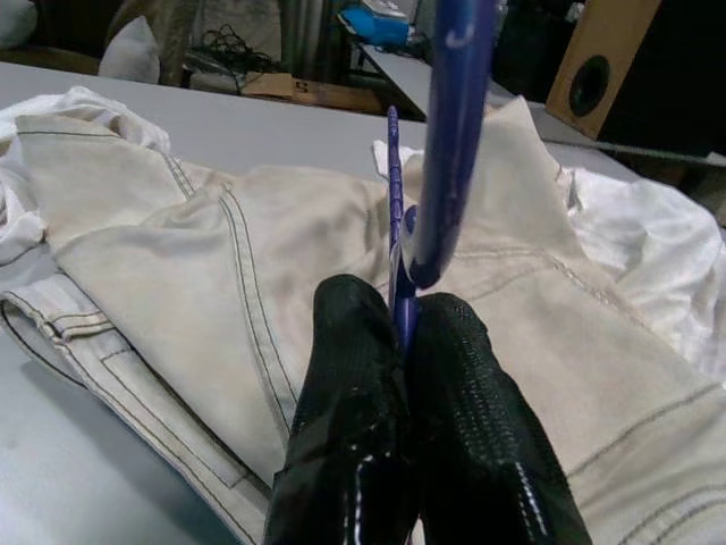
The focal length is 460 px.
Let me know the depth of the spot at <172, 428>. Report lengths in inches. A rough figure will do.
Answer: 7in
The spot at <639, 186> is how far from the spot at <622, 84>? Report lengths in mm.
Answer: 563mm
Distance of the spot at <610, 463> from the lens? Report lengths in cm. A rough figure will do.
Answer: 19cm
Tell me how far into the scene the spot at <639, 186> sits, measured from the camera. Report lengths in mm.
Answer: 340mm
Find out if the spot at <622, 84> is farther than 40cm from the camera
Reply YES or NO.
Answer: YES
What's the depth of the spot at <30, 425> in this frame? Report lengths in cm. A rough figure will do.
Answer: 20cm
